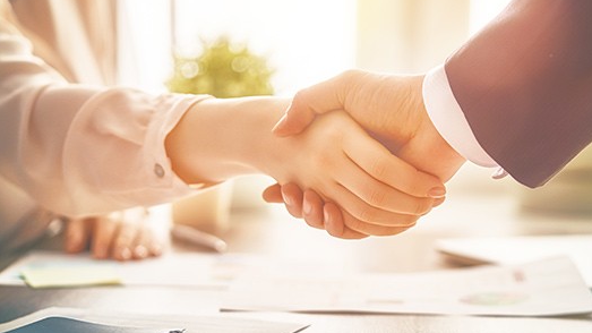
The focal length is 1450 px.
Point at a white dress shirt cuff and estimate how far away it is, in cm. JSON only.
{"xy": [452, 118], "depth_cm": 104.8}
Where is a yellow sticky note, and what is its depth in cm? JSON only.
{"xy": [70, 276], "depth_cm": 117.1}
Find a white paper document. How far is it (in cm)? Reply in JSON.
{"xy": [423, 291], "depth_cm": 113.4}
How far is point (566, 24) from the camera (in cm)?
99.8
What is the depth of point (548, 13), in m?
1.005
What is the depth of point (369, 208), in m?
1.077
